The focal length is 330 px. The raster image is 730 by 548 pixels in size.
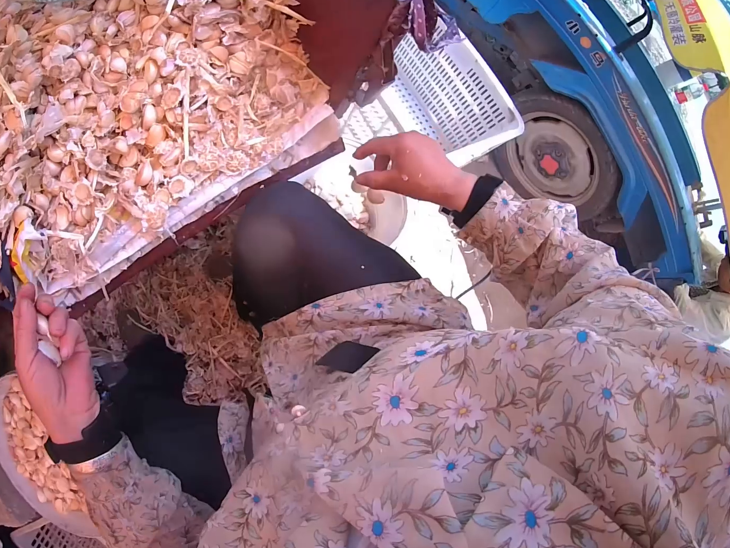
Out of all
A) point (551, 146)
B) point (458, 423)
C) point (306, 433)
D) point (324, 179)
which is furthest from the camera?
point (551, 146)

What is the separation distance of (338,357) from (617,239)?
161.8 centimetres

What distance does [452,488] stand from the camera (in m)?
0.13

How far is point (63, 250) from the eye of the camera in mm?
243

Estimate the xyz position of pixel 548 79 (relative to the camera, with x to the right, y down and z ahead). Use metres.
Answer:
(0.503, -0.505, 0.649)

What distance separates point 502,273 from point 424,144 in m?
0.16

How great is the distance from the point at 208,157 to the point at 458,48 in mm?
757

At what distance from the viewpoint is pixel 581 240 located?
0.27 metres

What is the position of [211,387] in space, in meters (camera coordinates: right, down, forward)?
(-0.302, 0.231, 0.571)

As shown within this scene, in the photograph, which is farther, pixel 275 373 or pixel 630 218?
pixel 630 218

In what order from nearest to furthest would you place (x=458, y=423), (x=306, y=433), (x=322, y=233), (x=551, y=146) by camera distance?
(x=458, y=423) → (x=306, y=433) → (x=322, y=233) → (x=551, y=146)

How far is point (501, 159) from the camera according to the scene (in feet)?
3.27

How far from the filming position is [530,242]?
28.3cm

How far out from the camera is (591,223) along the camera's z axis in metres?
1.25

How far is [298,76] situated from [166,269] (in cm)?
52.8

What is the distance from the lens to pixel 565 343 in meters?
0.13

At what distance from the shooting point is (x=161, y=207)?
0.952 ft

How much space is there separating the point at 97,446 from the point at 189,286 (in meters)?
0.54

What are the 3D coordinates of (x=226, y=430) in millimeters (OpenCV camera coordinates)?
(-156, 183, 321)

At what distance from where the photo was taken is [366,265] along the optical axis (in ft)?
1.16

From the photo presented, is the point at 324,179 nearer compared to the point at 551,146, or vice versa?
the point at 324,179

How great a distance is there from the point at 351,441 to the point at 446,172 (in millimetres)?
271

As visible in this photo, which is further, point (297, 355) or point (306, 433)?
point (297, 355)
